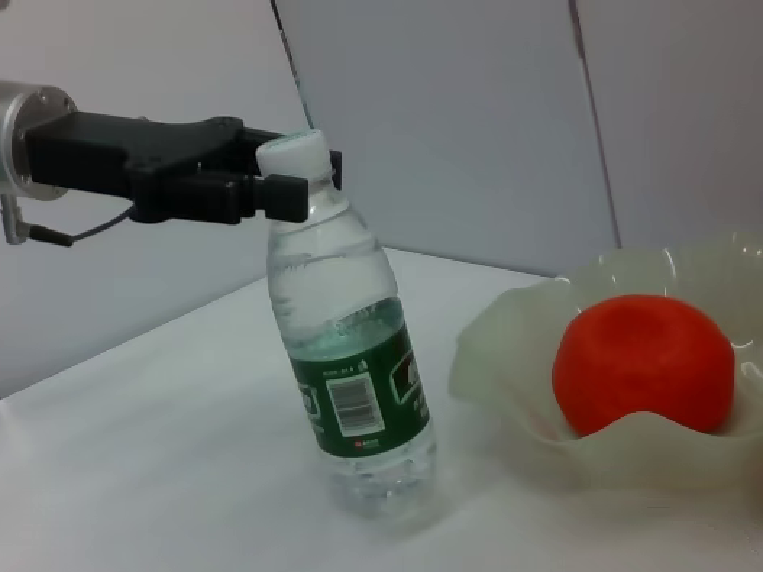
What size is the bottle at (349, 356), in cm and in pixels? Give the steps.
Actual size ≈ 20.2 cm
Edges: (294, 134), (389, 514)
Apparent size = √((389 - 294)² + (514 - 134)²) = 392 px
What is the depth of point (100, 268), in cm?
86.1
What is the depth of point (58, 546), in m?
0.54
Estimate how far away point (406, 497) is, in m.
0.46
